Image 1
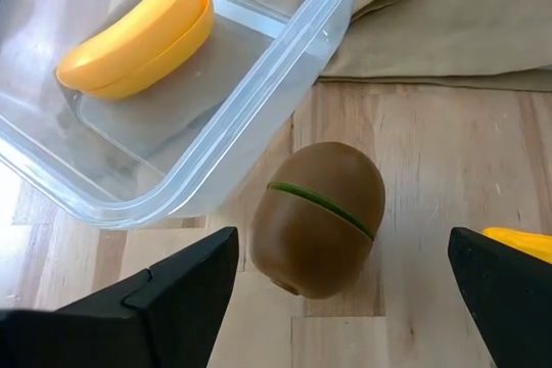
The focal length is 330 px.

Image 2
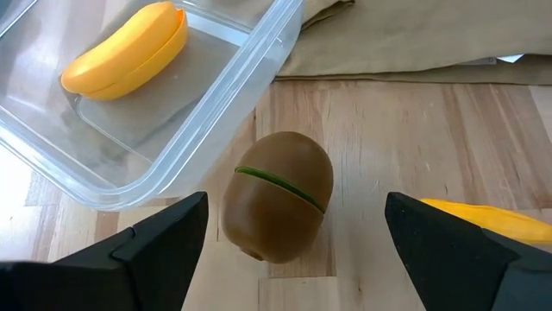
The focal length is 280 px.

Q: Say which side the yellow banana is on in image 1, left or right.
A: left
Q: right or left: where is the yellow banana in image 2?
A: left
